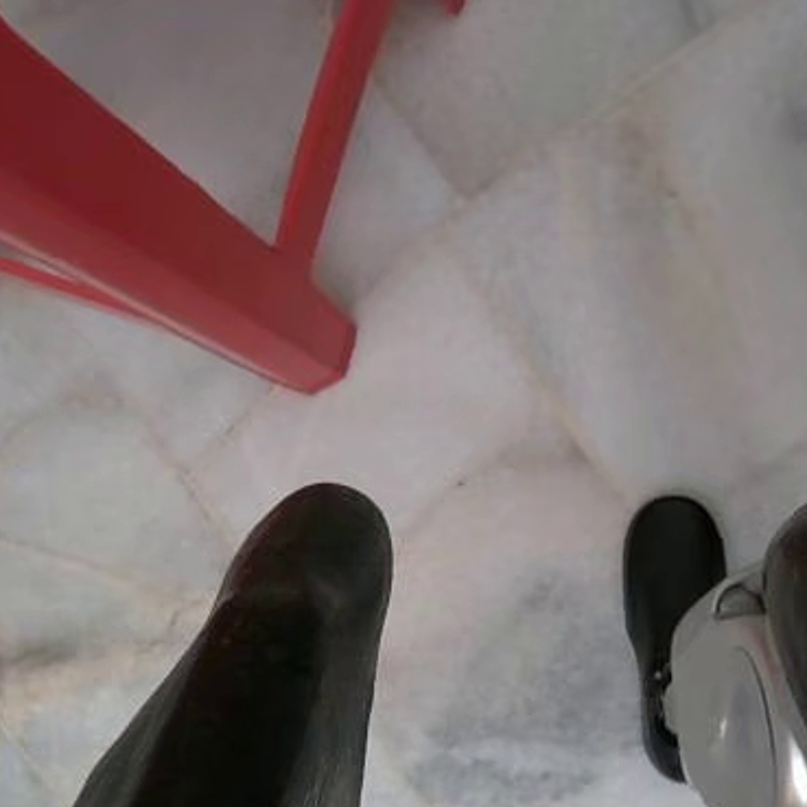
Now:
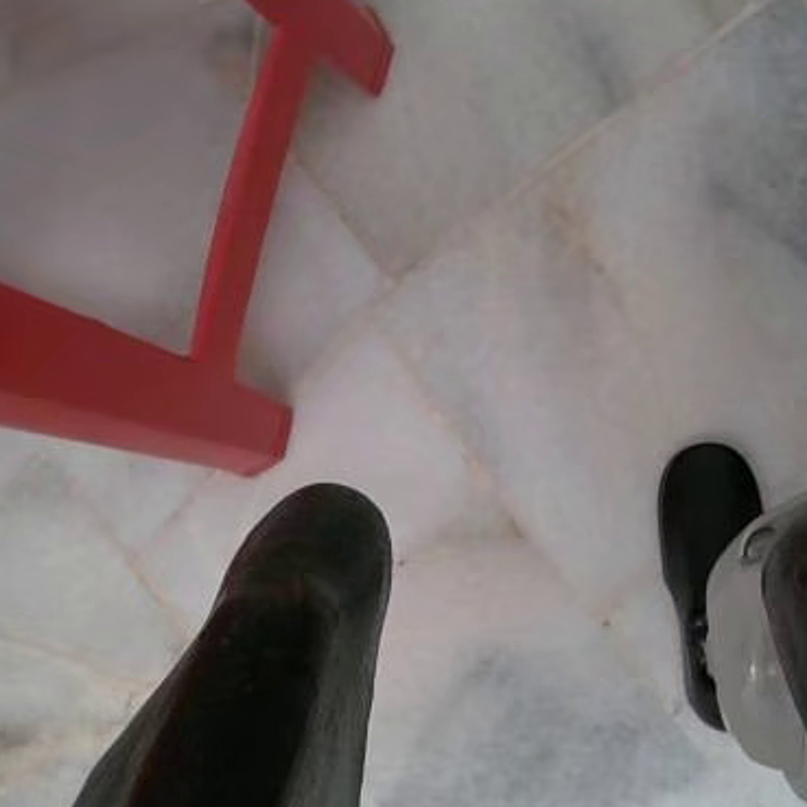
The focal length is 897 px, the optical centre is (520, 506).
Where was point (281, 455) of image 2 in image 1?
[343, 373]
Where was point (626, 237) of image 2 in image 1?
[702, 163]
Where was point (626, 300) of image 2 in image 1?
[699, 227]
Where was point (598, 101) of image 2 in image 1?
[679, 27]
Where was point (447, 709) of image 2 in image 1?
[501, 635]
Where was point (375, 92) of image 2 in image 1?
[455, 12]
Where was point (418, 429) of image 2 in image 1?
[484, 350]
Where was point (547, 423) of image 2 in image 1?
[615, 347]
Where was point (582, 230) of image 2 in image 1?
[658, 155]
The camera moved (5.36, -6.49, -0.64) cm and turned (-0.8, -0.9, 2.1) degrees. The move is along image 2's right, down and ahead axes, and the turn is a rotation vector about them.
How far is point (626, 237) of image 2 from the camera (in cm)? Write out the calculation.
In image 1: (702, 163)
Lens distortion: small
Without the rotation = (702, 163) rotated by (0.8, 0.9, -2.1) degrees = (705, 141)
Shift in y = 141 - 237 = -96 px
Pixels from centre = 141 - 506 = -365 px
Depth = (focal length · move down - pixels from centre · move ahead) / shift = (897 · (-6.49) - (-365) · (-0.64)) / (-96) = (-5821.53 - 233.6) / (-96) = -6055.13 / (-96) = 63.1 cm
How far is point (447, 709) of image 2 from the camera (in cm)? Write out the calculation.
In image 1: (501, 635)
Lens distortion: small
Without the rotation = (501, 635) rotated by (0.8, 0.9, -2.1) degrees = (520, 623)
Shift in y = 623 - 709 = -86 px
Pixels from centre = 623 - 506 = 117 px
Depth = (focal length · move down - pixels from centre · move ahead) / shift = (897 · (-6.49) - 117 · (-0.64)) / (-86) = (-5821.53 - (-74.88)) / (-86) = -5746.65 / (-86) = 66.8 cm
